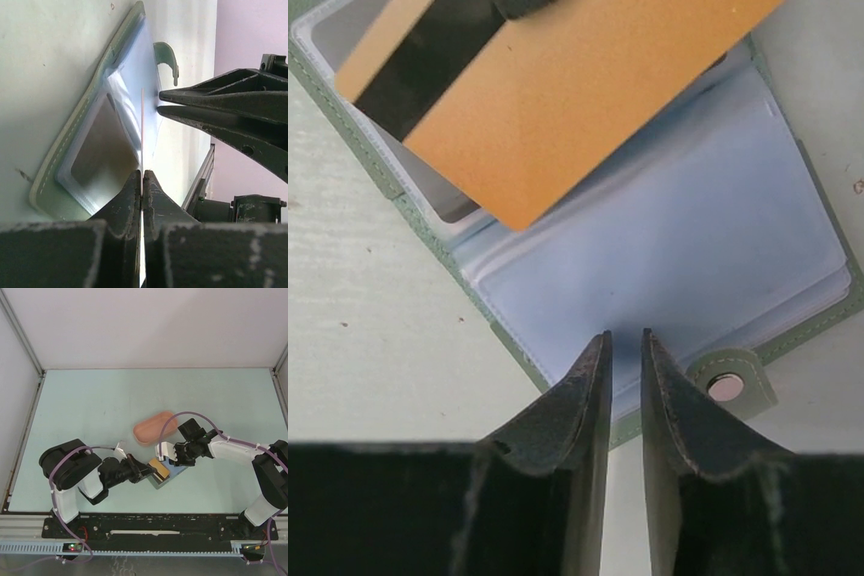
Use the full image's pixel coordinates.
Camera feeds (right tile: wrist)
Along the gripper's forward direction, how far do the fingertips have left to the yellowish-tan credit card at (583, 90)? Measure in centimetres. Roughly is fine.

2

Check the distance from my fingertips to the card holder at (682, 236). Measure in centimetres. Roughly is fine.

3

